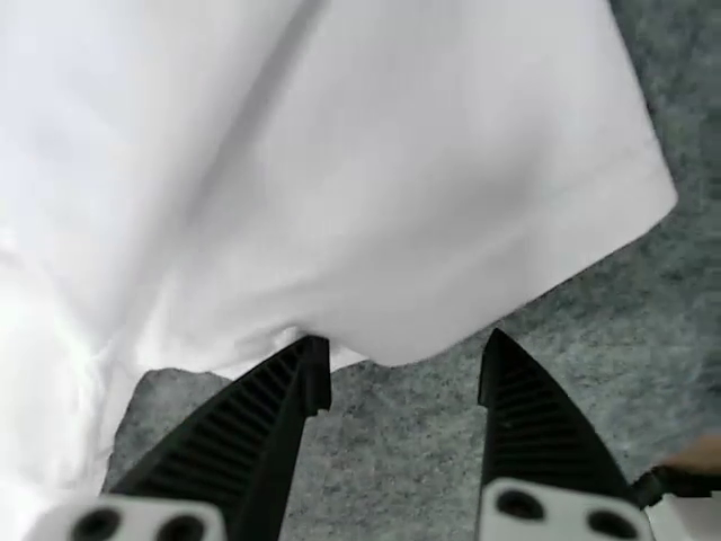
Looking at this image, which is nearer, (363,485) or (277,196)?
(277,196)

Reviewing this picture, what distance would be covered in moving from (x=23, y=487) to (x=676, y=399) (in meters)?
0.20

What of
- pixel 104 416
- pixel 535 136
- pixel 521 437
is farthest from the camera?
pixel 104 416

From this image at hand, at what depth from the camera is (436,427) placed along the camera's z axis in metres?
0.15

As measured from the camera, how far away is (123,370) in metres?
0.14

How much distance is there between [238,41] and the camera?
0.10 meters

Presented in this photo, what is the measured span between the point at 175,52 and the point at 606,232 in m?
0.10

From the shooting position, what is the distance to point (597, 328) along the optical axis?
136mm

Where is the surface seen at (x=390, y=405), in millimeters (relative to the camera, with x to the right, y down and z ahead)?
(13, 40, 148)

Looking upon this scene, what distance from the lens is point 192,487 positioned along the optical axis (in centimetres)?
8.2

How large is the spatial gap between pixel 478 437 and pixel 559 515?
0.09m

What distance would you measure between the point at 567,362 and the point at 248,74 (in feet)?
0.36

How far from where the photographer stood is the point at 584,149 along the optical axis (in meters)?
0.11

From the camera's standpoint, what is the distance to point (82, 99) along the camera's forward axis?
108 millimetres

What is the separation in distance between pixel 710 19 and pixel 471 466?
13.1cm

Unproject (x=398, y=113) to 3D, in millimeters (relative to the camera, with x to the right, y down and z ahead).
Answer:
(11, -33, 110)

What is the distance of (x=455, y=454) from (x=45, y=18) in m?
0.15

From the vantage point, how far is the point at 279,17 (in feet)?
0.33

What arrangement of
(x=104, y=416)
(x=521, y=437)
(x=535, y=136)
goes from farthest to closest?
(x=104, y=416)
(x=535, y=136)
(x=521, y=437)

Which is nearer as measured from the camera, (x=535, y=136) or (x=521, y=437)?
(x=521, y=437)

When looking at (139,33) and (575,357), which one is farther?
(575,357)

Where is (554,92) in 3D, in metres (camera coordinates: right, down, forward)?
(0.044, -0.036, 0.108)

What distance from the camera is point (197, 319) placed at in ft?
0.43
